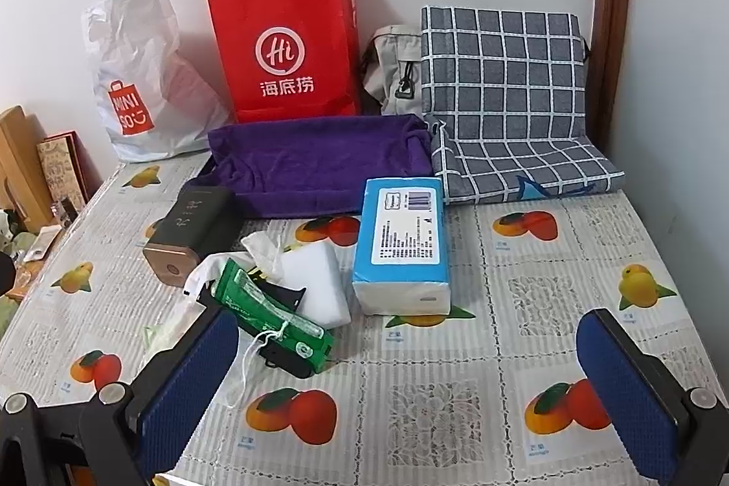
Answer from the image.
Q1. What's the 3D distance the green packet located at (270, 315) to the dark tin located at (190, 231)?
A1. Around 0.157 metres, point to point.

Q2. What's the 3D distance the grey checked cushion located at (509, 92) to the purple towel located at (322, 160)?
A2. Around 0.308 metres, point to point.

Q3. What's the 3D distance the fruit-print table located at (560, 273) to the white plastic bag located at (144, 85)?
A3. Around 0.665 metres, point to point.

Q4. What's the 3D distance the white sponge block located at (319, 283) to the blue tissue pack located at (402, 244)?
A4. Around 0.088 metres, point to point.

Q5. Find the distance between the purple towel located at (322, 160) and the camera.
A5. 0.609 metres or so.

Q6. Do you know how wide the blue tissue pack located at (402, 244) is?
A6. Somewhere near 0.089 metres.

